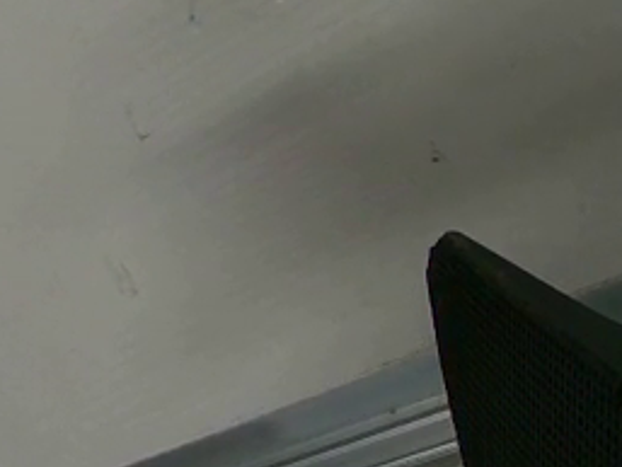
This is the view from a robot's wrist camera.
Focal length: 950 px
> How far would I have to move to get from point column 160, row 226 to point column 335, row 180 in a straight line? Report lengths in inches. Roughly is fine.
2 inches
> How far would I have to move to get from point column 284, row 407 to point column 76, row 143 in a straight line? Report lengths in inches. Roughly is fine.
4 inches
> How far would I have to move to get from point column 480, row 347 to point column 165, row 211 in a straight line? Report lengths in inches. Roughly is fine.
5 inches
